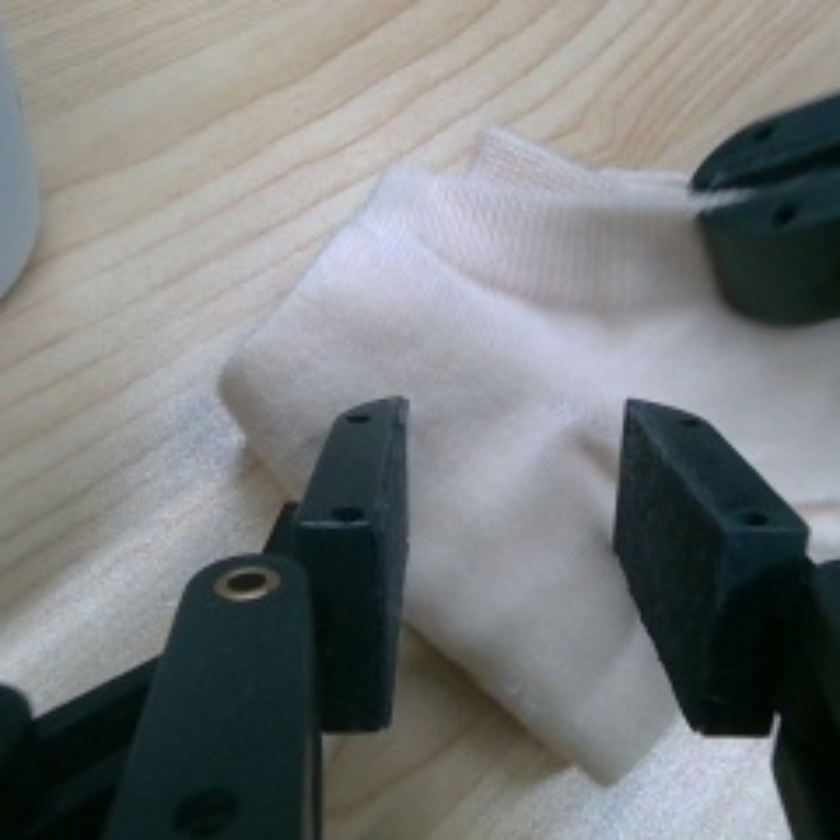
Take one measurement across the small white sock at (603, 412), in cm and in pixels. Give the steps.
Real size ≈ 6.4 cm
Edge pixels: (416, 627), (713, 288)
Size in the image = √((713 − 416)² + (627 − 288)²) = 451 px
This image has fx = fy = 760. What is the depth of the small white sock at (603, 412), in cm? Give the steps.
Depth = focal length × real size / size in the image = 760 × 6.4 / 451 = 10.8 cm
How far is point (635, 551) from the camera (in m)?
0.090
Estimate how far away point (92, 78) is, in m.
0.158
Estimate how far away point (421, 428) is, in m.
0.101
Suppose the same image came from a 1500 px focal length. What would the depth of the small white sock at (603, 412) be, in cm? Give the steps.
Depth = focal length × real size / size in the image = 1500 × 6.4 / 451 = 21.3 cm
